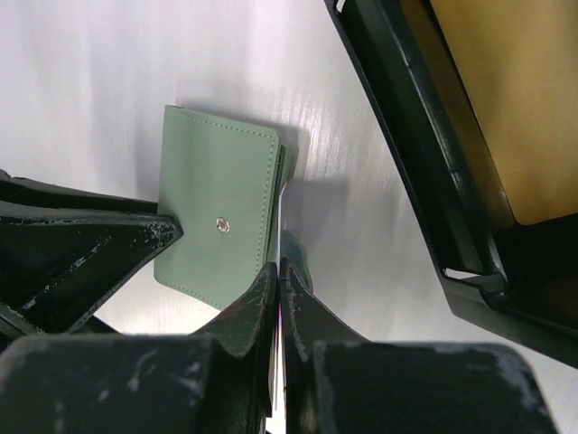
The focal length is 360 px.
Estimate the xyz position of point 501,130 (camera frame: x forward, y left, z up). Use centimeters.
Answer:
(11.0, -6.7, 2.8)

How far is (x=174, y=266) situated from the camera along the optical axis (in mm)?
208

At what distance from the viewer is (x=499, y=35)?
0.105 meters

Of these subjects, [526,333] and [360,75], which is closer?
[526,333]

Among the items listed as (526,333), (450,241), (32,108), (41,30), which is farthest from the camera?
(32,108)

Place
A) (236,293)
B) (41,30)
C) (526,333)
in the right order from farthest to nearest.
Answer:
(41,30) → (236,293) → (526,333)

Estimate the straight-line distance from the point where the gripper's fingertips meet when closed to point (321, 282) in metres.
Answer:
0.032

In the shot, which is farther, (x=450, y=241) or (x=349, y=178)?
(x=349, y=178)

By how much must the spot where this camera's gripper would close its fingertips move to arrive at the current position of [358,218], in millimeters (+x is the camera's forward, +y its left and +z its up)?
(6, -34, 21)

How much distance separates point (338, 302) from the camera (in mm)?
170

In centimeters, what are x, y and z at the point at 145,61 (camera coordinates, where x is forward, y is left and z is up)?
(20.3, 8.3, 9.1)

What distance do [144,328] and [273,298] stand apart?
20.2 cm

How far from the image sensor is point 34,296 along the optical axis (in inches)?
6.31

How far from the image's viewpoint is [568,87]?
0.102 meters

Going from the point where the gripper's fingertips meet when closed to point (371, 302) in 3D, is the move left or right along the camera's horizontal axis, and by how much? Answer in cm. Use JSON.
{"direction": "right", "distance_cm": 4.1}

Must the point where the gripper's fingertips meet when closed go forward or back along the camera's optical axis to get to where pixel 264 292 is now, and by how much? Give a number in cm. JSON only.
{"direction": "back", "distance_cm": 4.4}

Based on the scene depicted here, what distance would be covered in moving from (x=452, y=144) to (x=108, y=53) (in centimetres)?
21.7

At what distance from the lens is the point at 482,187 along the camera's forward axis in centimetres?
9.5

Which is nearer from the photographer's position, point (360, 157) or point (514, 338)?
point (514, 338)

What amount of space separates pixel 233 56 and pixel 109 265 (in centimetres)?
12.1

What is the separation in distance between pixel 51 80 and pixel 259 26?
189mm

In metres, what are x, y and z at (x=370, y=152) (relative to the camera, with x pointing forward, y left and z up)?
(0.146, -0.034, 0.028)

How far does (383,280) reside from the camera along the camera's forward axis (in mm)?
156

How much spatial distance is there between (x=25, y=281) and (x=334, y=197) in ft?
0.478

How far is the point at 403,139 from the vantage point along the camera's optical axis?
0.347 feet

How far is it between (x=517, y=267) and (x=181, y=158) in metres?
0.156

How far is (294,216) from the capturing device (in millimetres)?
172
